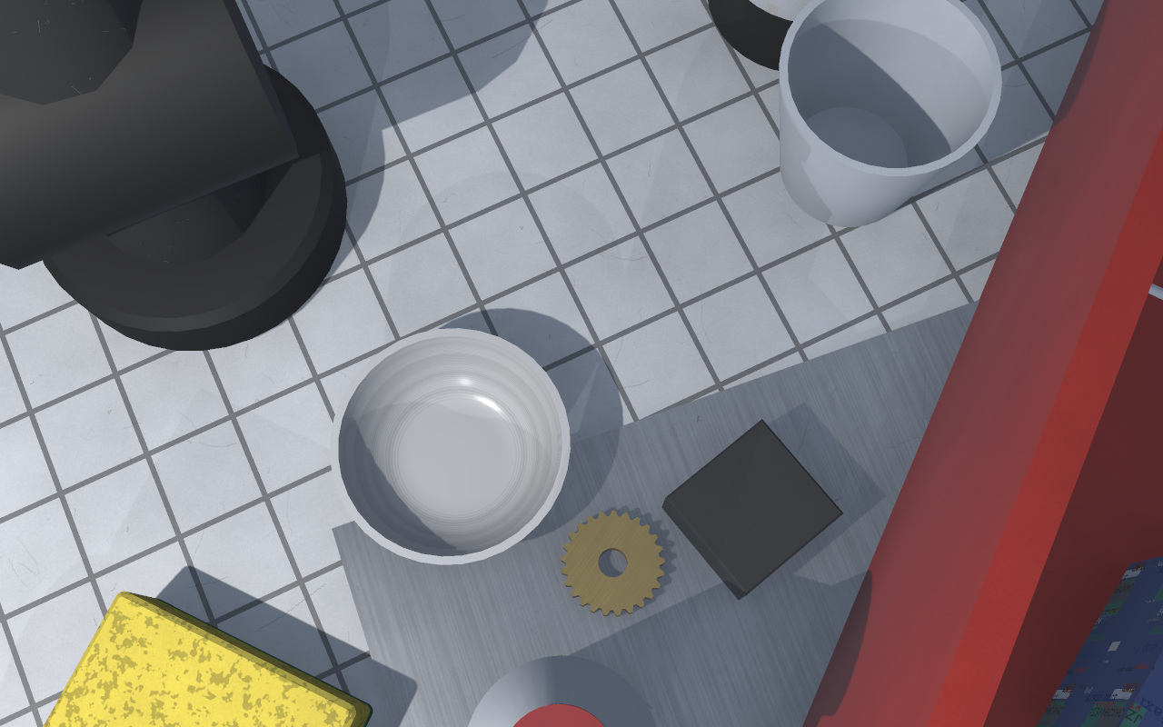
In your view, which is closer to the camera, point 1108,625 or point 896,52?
point 1108,625

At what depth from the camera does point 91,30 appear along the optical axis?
0.345 meters

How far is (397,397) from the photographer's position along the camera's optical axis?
476 mm

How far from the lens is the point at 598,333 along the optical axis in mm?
495

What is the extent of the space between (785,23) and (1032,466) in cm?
24.1

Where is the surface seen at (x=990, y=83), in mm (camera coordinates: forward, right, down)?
(438, 143, -98)

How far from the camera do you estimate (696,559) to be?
18.50 inches

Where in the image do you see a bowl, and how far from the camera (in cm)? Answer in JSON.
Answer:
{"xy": [450, 446], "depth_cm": 47.7}

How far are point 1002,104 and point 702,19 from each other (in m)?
0.129

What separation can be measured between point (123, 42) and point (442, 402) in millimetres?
182

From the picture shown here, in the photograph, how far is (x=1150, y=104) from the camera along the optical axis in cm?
35.6

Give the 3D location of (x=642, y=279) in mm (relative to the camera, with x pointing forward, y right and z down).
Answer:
(501, 24, -34)

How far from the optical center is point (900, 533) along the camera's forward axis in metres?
0.435

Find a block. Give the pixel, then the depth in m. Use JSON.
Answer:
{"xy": [750, 509], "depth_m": 0.449}

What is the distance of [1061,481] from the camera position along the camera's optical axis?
30.8cm

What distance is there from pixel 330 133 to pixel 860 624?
28.6 centimetres

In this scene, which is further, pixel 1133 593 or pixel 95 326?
pixel 95 326

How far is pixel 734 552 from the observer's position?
445 mm
